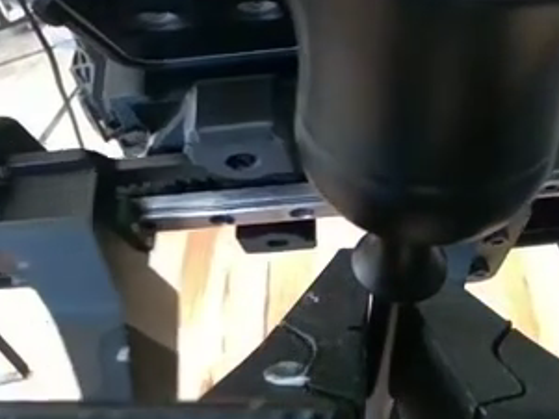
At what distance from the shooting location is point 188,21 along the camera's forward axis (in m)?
0.11

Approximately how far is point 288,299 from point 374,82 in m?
0.45

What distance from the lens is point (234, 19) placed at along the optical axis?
0.358ft

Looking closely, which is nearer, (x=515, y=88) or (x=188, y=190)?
(x=515, y=88)

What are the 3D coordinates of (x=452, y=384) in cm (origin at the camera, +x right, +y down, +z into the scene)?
(1.9, 1.9, 6.6)

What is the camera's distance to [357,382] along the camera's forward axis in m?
0.06

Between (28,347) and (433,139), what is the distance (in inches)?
22.70

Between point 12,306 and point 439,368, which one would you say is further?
point 12,306

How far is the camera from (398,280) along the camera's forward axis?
0.08 meters

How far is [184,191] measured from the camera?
0.14 metres

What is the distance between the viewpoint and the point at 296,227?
0.495ft

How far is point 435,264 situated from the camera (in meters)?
0.08

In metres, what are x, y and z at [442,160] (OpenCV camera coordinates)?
(0.018, -0.005, 0.064)

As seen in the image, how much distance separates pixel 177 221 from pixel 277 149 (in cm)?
4.0

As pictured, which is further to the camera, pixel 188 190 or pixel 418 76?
pixel 188 190

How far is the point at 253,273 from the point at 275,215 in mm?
400

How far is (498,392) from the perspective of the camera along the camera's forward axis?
0.06 metres

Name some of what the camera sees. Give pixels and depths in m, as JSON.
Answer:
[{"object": "held candle stick holder", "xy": [467, 67], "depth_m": 0.055}]
